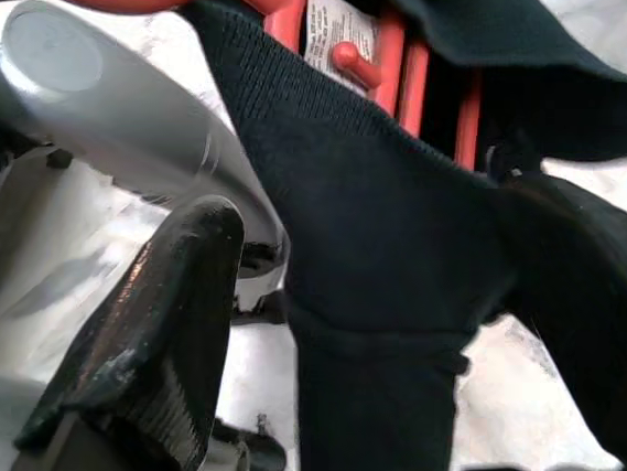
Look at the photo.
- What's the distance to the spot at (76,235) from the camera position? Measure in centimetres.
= 94
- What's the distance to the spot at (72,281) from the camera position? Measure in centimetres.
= 90
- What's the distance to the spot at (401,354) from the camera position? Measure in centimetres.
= 14
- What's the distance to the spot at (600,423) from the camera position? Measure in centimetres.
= 7
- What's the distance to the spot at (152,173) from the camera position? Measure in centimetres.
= 30
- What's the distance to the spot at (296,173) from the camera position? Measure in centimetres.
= 11
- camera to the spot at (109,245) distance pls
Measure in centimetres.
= 93
